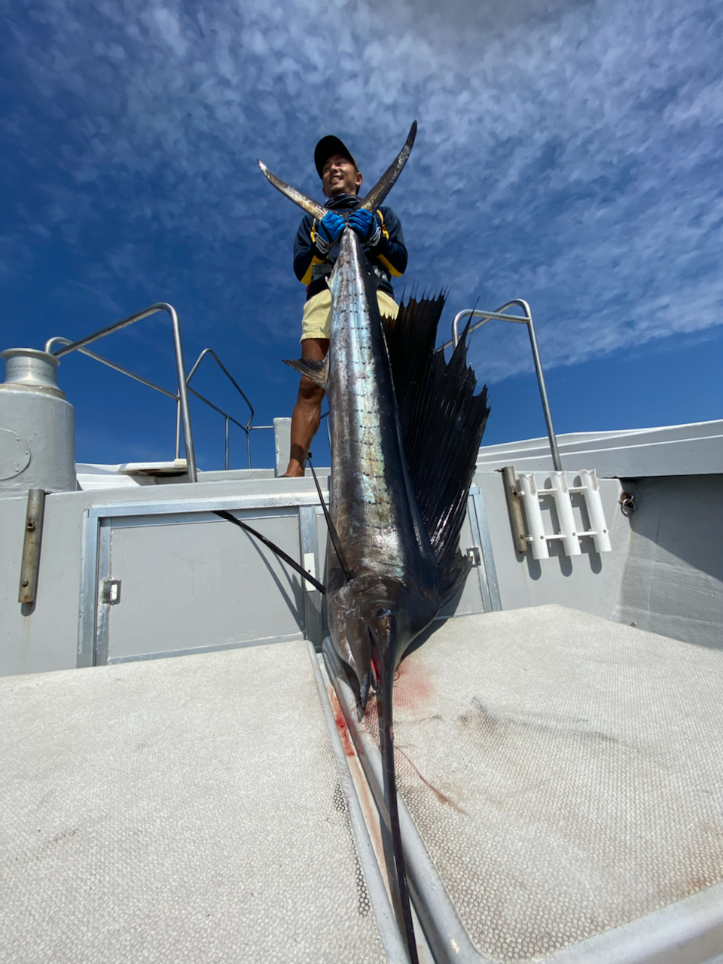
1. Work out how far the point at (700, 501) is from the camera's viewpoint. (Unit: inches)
around 47.4 inches
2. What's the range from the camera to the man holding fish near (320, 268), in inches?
around 53.9 inches
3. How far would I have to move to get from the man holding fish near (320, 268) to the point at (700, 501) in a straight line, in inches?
around 45.6 inches
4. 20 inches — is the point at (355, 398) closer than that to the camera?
no
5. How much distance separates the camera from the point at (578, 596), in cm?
around 117.7 centimeters
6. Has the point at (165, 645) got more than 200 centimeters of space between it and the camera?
no
